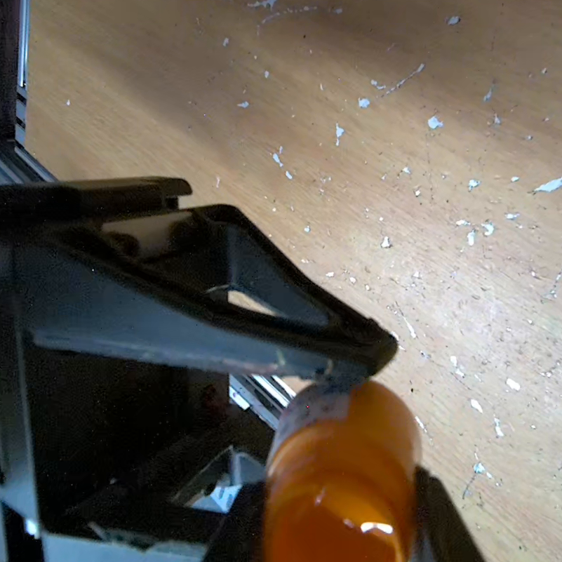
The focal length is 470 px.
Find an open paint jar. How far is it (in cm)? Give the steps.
Position in the image: (335, 520)
Edge pixels: (265, 514), (415, 522)
Size in pixels = √((415 − 265)² + (522 − 514)²) = 150 px
Physical size ≈ 2.5 cm
Distance from the camera = focal length × physical size ÷ size in pixels = 470 × 2.5 ÷ 150 = 7.8 cm
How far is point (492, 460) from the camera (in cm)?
30.1
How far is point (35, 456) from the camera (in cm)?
11.4
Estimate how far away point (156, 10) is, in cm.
38.9
